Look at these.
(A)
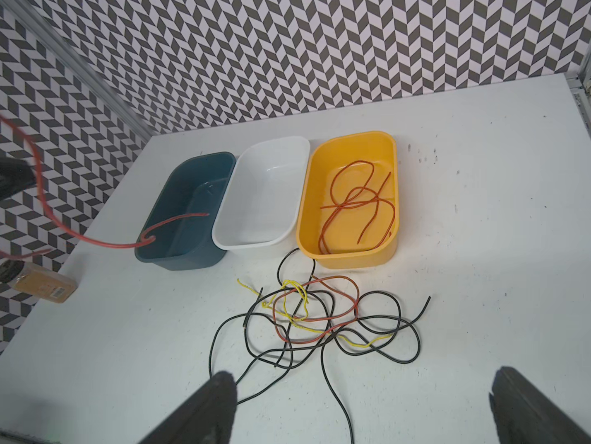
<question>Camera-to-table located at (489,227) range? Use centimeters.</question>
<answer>38.5cm</answer>
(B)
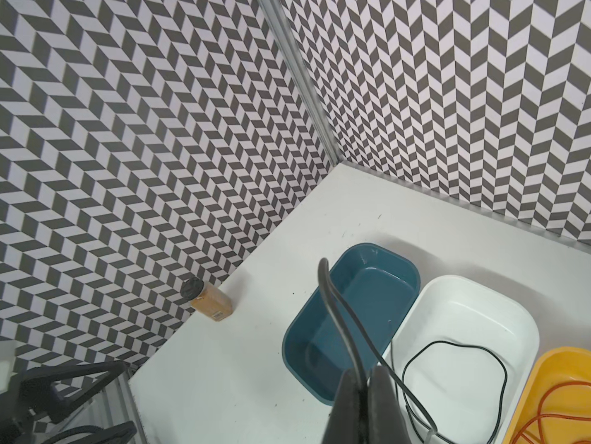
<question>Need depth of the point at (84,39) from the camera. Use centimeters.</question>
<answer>50.9cm</answer>
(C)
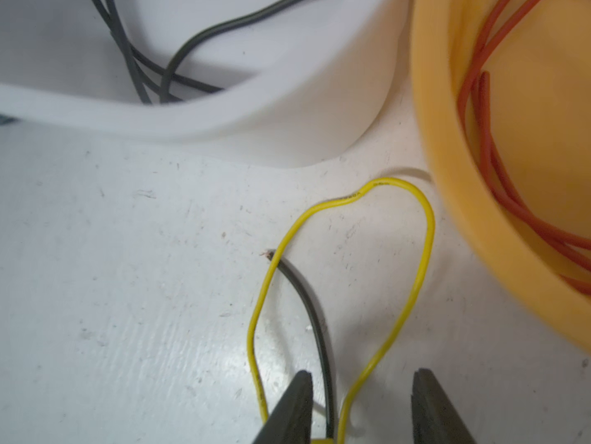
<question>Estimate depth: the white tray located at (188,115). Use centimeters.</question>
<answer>6.1cm</answer>
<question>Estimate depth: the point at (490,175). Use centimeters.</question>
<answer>8.9cm</answer>
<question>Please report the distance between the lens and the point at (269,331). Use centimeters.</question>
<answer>12.1cm</answer>
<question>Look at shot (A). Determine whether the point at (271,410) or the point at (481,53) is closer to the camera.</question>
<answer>the point at (271,410)</answer>
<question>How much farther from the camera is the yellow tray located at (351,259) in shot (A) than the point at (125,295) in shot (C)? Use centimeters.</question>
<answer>26.1cm</answer>
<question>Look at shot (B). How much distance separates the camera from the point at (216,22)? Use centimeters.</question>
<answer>58.7cm</answer>
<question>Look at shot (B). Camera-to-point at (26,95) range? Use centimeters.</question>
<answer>50.2cm</answer>
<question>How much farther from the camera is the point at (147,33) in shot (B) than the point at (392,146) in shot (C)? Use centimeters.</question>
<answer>43.4cm</answer>
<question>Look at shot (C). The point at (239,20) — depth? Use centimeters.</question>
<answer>13.4cm</answer>
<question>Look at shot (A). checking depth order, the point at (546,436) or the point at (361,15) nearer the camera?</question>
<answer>the point at (546,436)</answer>
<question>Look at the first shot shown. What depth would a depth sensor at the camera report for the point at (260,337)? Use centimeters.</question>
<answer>46.9cm</answer>
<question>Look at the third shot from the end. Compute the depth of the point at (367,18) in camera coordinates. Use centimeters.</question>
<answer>53.0cm</answer>
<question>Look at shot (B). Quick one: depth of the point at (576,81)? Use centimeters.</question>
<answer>27.6cm</answer>
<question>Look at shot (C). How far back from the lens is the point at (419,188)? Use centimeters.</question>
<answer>10.2cm</answer>
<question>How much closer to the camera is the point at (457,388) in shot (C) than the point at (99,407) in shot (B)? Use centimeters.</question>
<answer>57.5cm</answer>
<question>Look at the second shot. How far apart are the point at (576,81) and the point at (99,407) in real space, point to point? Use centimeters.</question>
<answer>98.5cm</answer>
